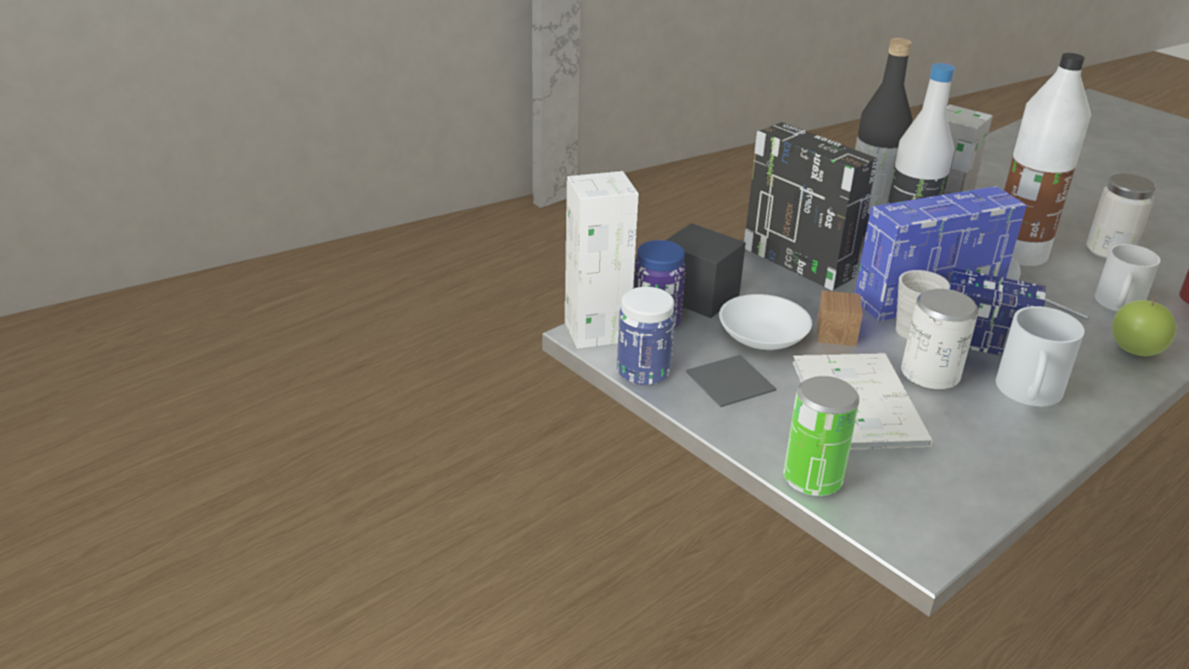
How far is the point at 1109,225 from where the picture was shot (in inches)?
63.97

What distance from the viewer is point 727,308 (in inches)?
57.37

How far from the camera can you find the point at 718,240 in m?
1.486

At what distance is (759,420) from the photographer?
1292 millimetres

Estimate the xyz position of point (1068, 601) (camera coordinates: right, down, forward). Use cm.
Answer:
(100.2, 56.4, 226.5)

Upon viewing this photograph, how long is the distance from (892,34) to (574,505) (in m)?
2.776

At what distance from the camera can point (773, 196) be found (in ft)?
5.143

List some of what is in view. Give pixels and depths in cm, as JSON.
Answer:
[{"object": "jar", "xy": [646, 335], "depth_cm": 129.8}, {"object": "book", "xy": [879, 400], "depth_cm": 131.5}]

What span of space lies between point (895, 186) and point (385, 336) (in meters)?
1.805

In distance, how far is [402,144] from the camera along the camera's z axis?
11.320ft

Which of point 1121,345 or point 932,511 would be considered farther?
point 1121,345

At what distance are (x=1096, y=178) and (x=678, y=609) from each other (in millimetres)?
1151

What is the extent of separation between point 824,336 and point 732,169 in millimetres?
2684

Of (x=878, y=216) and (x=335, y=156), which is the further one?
(x=335, y=156)

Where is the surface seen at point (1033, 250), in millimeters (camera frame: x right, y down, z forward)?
(661, -127, 1615)

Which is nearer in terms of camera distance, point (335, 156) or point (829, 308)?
point (829, 308)

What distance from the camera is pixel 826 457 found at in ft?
3.757

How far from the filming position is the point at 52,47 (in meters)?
2.788
